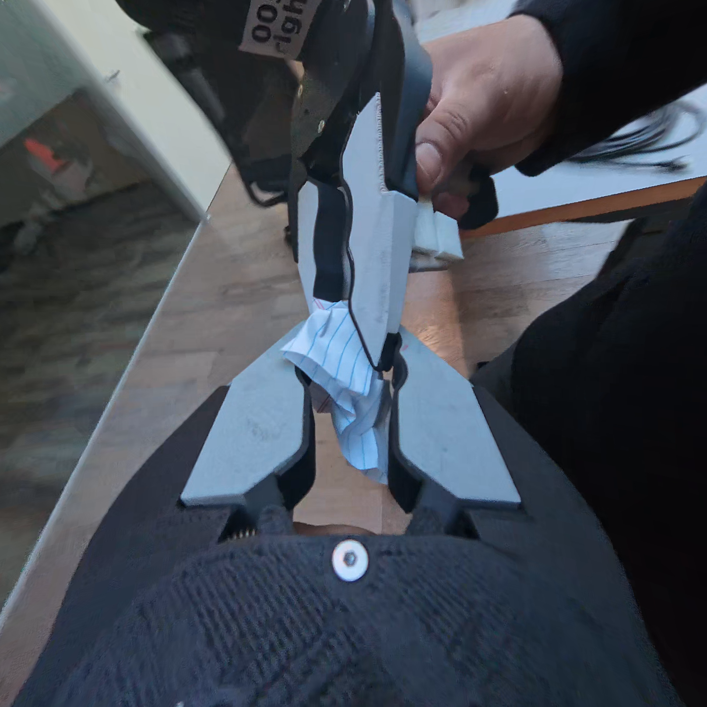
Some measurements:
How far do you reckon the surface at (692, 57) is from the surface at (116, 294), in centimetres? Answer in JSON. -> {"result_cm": 289.0}
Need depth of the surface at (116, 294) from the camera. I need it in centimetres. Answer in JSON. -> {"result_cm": 224.8}
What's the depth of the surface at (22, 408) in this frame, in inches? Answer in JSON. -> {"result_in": 72.2}
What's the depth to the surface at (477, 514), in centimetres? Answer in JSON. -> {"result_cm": 6.0}
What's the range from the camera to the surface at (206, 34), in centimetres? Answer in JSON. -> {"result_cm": 13.0}
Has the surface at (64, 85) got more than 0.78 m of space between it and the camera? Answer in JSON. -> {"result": true}
